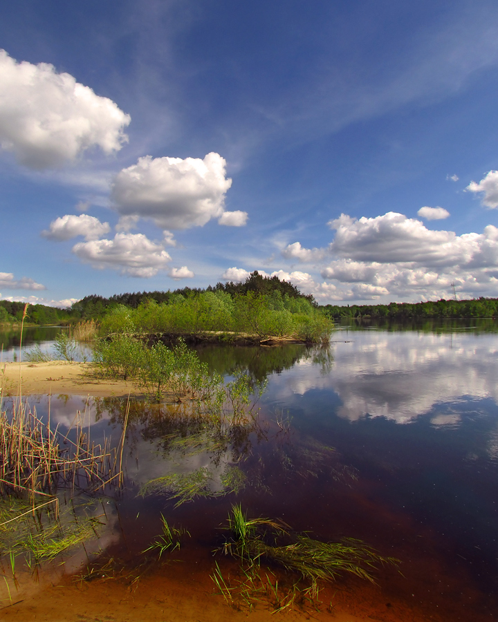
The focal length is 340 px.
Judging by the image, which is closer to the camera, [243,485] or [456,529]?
[456,529]

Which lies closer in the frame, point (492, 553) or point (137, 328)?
point (492, 553)

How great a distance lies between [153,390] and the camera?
15945 mm

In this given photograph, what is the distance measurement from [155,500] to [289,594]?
352cm

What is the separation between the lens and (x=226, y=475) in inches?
327

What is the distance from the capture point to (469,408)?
44.3ft

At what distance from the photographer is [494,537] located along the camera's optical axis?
6141 mm

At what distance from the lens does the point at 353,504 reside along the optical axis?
709 centimetres

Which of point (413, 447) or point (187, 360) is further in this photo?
point (187, 360)

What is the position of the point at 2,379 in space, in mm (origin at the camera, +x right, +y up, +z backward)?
(-10528, -2909, -14617)

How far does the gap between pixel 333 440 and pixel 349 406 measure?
4.03m

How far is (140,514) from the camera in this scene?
21.9 feet

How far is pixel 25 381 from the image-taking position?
17.1 meters

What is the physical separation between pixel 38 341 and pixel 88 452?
46.1 m

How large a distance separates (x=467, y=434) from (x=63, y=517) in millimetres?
11400

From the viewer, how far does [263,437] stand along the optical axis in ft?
35.7

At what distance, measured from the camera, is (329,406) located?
14266mm

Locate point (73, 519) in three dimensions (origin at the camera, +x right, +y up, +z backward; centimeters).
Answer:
(-329, -392, -643)

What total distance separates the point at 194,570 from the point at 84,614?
5.07 feet

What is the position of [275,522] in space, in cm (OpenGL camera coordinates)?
(50, -396, -641)

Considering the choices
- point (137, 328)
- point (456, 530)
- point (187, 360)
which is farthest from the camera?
point (137, 328)

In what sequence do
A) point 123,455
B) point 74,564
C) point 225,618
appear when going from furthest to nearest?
1. point 123,455
2. point 74,564
3. point 225,618

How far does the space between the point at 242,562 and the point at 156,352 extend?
1220cm
